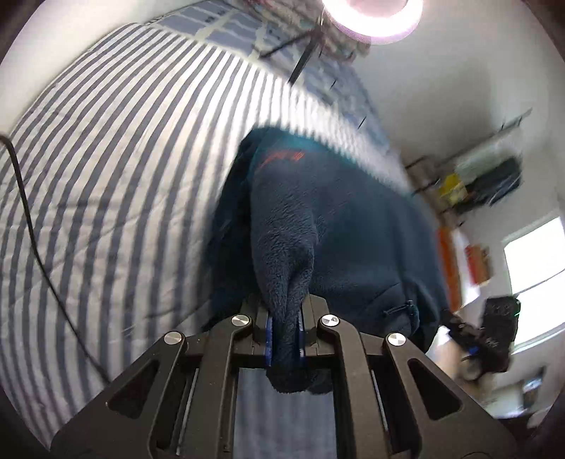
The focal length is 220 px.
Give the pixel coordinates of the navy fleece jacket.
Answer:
(328, 226)

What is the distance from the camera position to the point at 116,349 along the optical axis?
11.2 cm

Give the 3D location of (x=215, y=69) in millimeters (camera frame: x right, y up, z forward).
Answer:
(-124, 283, 316)

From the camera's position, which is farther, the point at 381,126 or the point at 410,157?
the point at 410,157

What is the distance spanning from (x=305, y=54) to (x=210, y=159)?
41.5cm

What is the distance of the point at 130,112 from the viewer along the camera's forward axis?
0.186m

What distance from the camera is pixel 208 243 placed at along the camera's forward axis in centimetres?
20.2

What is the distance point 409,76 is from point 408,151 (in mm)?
947

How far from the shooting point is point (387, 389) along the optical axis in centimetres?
5.0

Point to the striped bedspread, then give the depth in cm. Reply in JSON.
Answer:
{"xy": [105, 176], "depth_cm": 15.3}

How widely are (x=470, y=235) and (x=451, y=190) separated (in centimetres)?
117.3

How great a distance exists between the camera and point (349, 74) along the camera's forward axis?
112.3cm

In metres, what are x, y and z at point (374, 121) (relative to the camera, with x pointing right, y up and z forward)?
(0.442, 0.490, 0.913)

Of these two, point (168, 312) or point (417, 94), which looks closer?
point (168, 312)

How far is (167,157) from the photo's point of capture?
204 mm

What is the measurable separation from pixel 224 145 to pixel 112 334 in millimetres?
245

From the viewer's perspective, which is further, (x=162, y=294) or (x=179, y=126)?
(x=179, y=126)

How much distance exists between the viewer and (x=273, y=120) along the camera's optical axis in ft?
1.193

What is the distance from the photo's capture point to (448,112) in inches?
56.68
